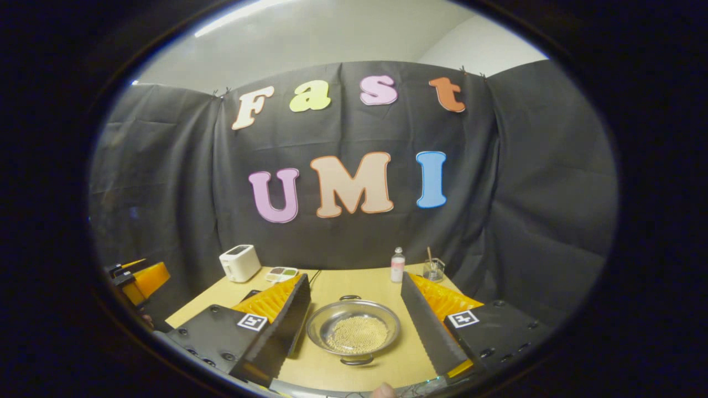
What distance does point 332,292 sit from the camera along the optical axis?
662 mm

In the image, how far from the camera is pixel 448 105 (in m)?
0.773

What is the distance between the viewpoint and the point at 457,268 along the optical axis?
87.6cm

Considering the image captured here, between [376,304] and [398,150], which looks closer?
[376,304]

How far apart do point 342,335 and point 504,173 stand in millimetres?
1127

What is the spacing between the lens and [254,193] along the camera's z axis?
2.650 feet

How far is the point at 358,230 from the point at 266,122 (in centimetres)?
82.3

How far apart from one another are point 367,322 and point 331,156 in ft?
2.617

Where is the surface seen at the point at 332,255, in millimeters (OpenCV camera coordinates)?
(-113, 304, 869)

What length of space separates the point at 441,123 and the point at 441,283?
0.915 meters

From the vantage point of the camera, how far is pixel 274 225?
84.5 centimetres

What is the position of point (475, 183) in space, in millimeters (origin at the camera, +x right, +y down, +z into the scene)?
(659, -125, 803)

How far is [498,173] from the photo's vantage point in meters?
0.766

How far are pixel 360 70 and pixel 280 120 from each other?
23.20 inches

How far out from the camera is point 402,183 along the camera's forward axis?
2.733 feet

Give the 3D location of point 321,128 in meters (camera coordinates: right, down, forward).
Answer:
(-0.170, -0.430, 0.813)

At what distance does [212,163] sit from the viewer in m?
0.785

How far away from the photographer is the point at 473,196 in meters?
0.833

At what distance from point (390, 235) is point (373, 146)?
50.2 cm

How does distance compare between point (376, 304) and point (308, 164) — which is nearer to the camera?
point (376, 304)

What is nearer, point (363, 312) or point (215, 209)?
point (363, 312)
